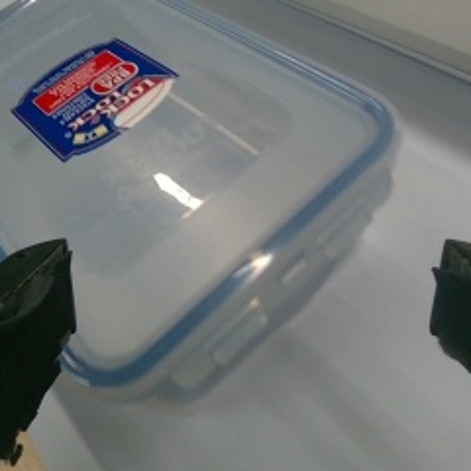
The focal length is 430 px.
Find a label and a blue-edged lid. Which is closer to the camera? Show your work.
Label: at (95, 104), depth: about 15.0 cm
Blue-edged lid: at (144, 177), depth: about 13.0 cm
Depths: 13.0 < 15.0
Answer: blue-edged lid
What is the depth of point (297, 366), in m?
0.161
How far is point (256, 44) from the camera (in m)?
0.152
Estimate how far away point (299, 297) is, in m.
0.175
